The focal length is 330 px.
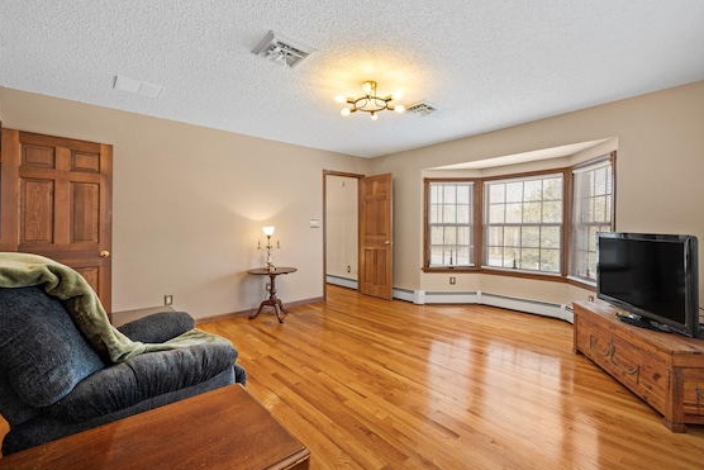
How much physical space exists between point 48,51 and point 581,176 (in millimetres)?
5226

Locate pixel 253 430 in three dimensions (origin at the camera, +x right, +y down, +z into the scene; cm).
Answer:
(-26, 53, 93)

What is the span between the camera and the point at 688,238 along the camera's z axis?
207 cm

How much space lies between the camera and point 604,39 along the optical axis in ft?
6.71

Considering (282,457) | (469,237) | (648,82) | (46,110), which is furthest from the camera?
(469,237)

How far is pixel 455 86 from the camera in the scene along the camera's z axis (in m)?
2.84

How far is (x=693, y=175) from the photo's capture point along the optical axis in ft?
8.35

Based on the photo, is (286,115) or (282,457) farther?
(286,115)

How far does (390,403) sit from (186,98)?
3.23 m

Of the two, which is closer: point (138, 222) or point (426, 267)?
point (138, 222)

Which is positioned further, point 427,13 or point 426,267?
point 426,267

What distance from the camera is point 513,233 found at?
466 cm

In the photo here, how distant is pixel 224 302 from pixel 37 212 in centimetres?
202

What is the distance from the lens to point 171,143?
3.94m

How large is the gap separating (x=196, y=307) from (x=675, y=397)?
4430 millimetres

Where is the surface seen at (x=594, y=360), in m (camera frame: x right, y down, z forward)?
(2.10, 1.08, 2.74)

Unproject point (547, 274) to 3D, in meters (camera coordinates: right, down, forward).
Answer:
(2.63, 0.52, 4.26)

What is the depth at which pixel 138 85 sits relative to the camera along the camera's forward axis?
298cm

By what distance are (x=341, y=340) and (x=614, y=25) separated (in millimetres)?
3364

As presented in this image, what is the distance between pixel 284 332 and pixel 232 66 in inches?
107

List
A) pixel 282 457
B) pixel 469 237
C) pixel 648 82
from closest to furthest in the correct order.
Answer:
pixel 282 457 < pixel 648 82 < pixel 469 237

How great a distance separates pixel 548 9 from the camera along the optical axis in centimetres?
178

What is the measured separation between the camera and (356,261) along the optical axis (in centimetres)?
663
